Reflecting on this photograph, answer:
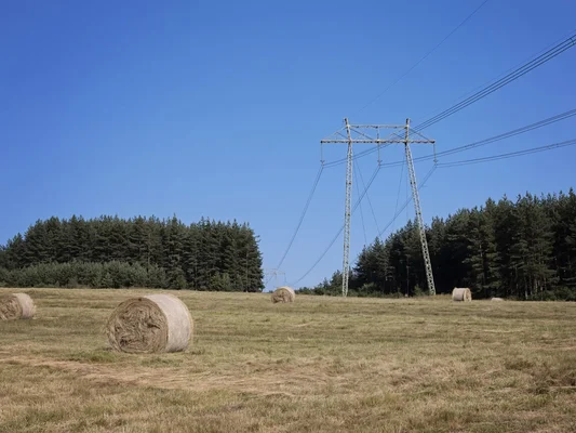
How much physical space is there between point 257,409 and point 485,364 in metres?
6.23

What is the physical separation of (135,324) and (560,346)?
1252 centimetres

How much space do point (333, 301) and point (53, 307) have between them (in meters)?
21.5

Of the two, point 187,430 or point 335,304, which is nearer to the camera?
point 187,430

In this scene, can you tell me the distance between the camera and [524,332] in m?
21.8

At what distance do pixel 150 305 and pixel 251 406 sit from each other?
9.96 metres

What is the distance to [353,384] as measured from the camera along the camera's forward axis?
11573 mm

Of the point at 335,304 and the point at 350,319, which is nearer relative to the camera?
the point at 350,319

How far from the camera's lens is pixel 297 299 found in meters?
52.9

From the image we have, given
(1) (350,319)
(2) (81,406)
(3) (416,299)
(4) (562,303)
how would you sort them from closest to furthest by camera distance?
(2) (81,406) < (1) (350,319) < (4) (562,303) < (3) (416,299)

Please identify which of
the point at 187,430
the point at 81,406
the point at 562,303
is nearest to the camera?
the point at 187,430

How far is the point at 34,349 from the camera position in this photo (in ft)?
56.1

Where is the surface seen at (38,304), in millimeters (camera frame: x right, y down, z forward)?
(-16989, 5999, 40986)

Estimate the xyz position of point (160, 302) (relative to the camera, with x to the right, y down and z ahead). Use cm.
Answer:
(-406, 274, 1912)

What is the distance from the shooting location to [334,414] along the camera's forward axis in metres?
8.93

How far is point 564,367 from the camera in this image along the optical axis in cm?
1154

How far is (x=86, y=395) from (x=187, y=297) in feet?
142

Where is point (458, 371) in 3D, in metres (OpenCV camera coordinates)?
(3.56, 3.23, 12.40)

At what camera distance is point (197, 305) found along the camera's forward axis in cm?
4259

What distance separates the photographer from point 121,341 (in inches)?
733

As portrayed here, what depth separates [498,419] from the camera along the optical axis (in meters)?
8.25

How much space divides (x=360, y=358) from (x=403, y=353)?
1.60 meters
